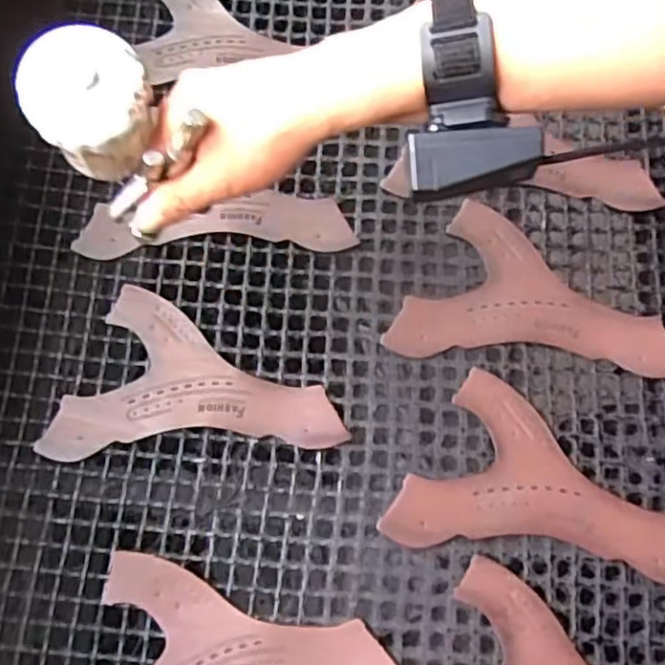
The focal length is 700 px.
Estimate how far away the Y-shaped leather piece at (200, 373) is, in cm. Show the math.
Edge pixels: (39, 438), (350, 438)
True size: about 23.4 cm
Size in pixels = 350 - 39 = 311 px
Depth = focal length * true size / size in pixels = 700 * 23.4 / 311 = 52.7 cm
